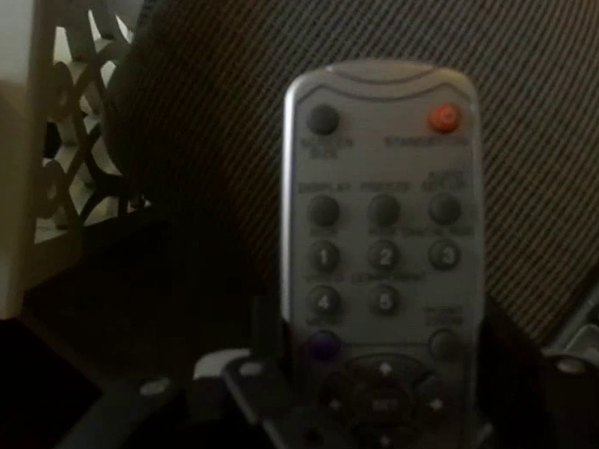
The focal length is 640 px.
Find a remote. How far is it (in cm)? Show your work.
Position in the image: (383, 283)
Edges: (282, 263), (483, 263)
Size in the image = 483 - 282 = 201 px
Actual size: about 4.7 cm
Depth = focal length * actual size / size in the image = 640 * 4.7 / 201 = 15.0 cm
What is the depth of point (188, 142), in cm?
38.9
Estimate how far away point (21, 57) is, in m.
0.295
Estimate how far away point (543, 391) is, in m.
0.118
